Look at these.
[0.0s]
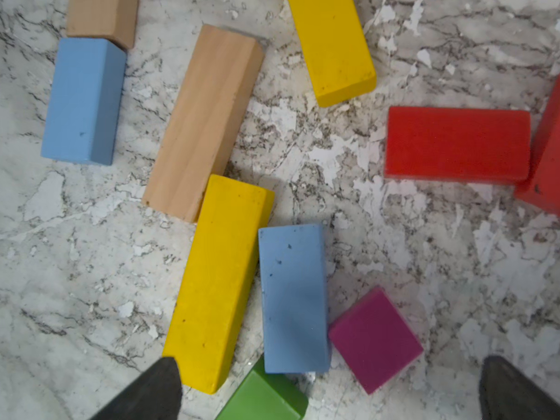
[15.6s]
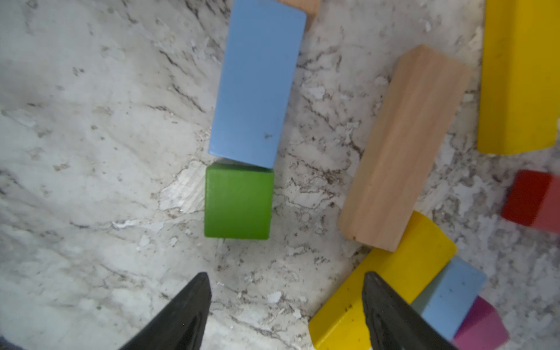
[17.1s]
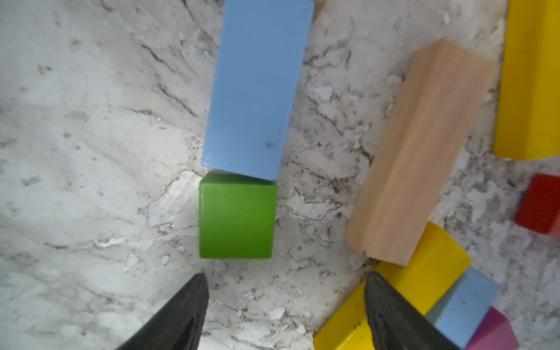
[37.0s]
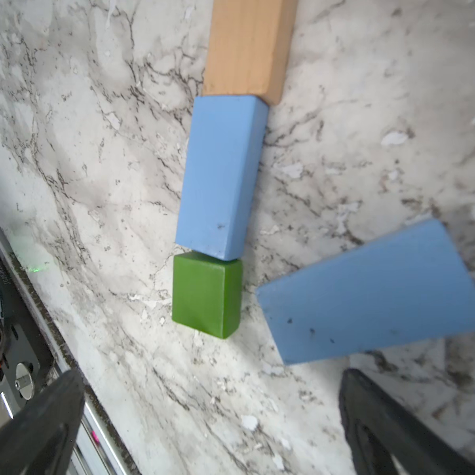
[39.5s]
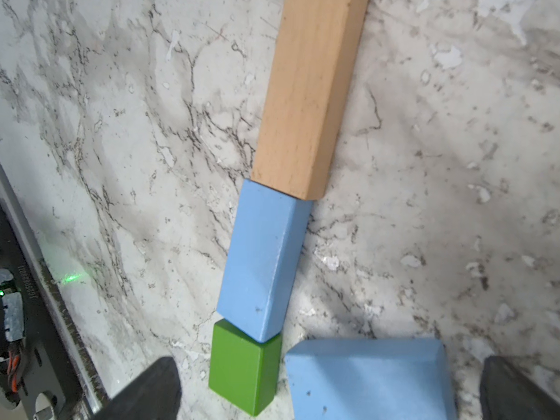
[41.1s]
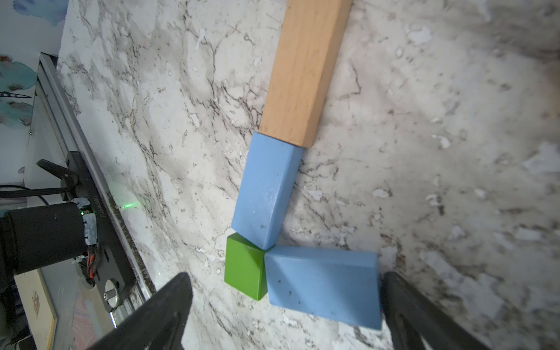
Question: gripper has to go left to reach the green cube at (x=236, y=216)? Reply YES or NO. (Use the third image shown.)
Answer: YES

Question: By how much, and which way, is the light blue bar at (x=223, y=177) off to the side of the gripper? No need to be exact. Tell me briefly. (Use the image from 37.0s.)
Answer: Just about 7 millimetres to the right.

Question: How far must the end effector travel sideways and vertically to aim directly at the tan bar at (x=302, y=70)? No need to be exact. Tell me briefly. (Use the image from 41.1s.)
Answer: Translate 10 millimetres to the right and 87 millimetres up.

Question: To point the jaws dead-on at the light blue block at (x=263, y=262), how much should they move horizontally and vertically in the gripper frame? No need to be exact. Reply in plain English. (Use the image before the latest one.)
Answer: 25 millimetres to the left and 8 millimetres up, then it's aligned.

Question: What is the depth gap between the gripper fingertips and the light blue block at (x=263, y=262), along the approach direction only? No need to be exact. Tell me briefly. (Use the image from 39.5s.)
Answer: Roughly 43 millimetres.

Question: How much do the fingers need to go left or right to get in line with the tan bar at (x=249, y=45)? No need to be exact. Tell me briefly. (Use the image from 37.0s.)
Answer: About 16 millimetres to the right, I think.

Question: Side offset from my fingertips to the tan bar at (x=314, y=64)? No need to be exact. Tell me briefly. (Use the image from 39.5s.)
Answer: 4 millimetres to the left, more or less.

